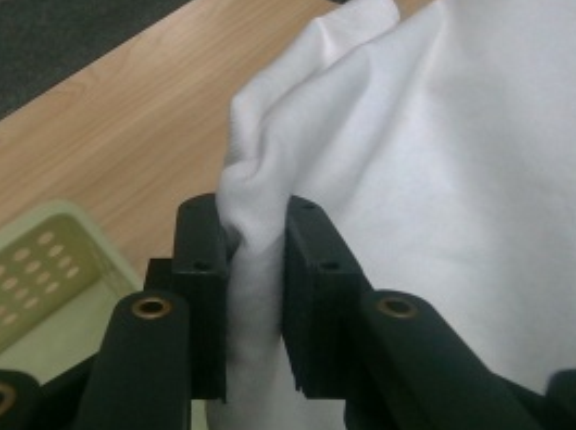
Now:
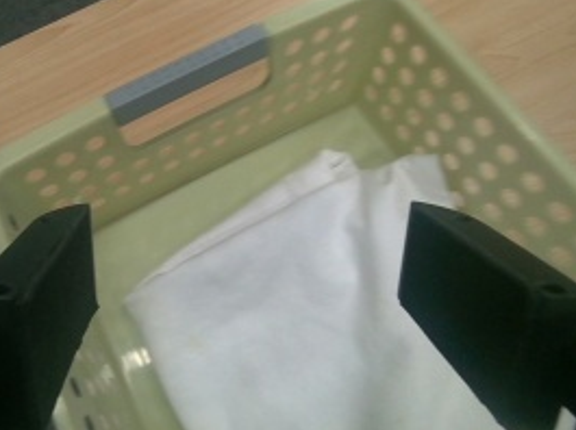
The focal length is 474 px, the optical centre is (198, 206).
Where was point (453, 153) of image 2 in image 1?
hidden
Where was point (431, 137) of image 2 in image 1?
hidden
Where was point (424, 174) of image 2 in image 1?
hidden
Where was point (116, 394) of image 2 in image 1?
out of view
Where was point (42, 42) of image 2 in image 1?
out of view
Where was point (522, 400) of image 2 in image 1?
on the gripper
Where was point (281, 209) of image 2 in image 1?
hidden
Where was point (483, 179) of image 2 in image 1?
hidden
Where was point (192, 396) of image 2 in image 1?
out of view
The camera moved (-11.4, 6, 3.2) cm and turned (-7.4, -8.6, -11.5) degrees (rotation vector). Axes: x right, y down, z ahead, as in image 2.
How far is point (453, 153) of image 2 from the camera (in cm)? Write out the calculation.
Same point in image 1: hidden, so can't triangulate
Depth by eye ≈ 22.6 cm
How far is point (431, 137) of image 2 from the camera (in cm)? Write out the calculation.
Same point in image 1: hidden, so can't triangulate
Depth by eye ≈ 23.6 cm
